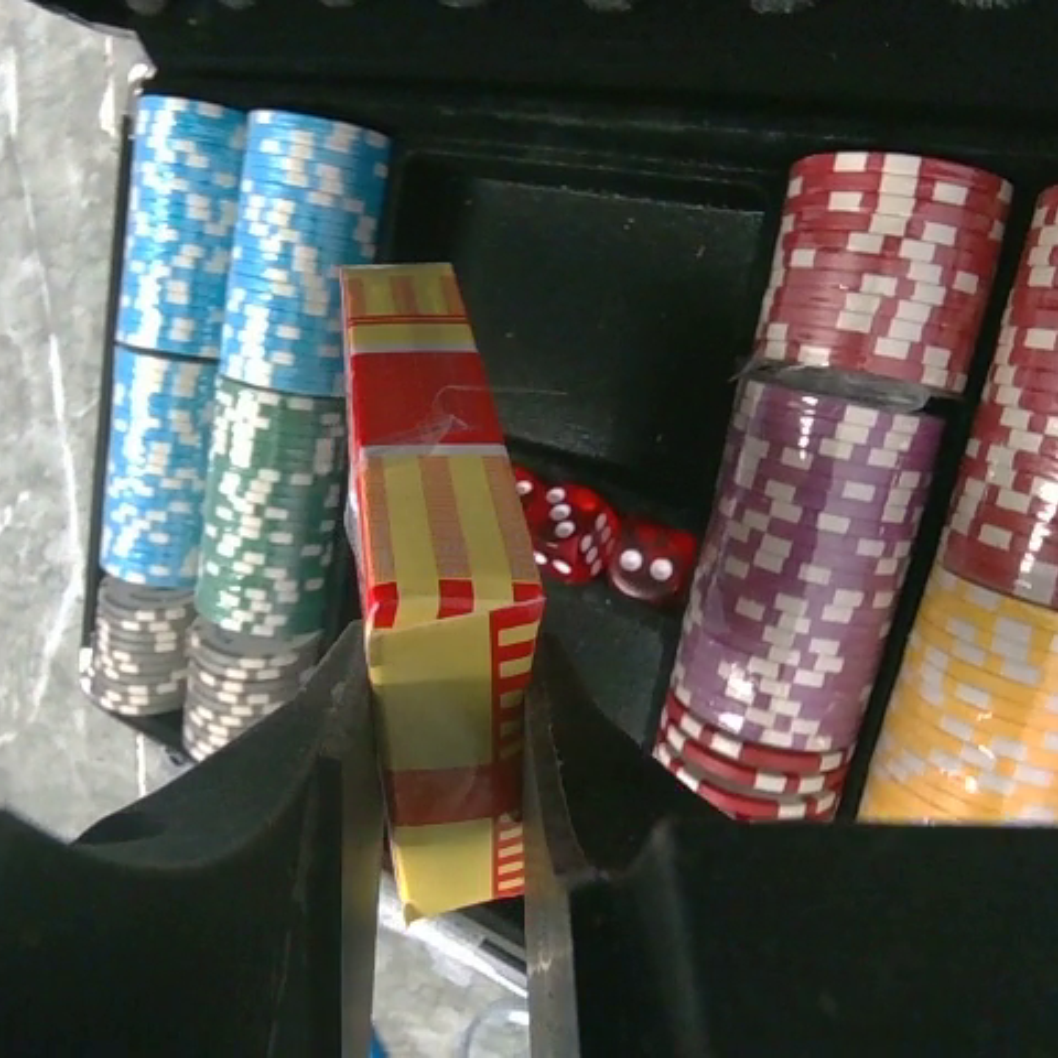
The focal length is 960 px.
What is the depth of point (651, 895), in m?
0.04
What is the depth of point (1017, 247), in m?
0.17
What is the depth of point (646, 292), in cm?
23.0
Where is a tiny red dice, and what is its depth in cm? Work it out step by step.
Pixel: (653, 560)
Edges: (642, 601), (660, 526)
Apparent size = √((660 − 642)² + (601 − 526)²) = 77 px
Physical size ≈ 1.8 cm
Distance = focal length × physical size ÷ apparent size = 960 × 1.8 ÷ 77 = 22.4 cm
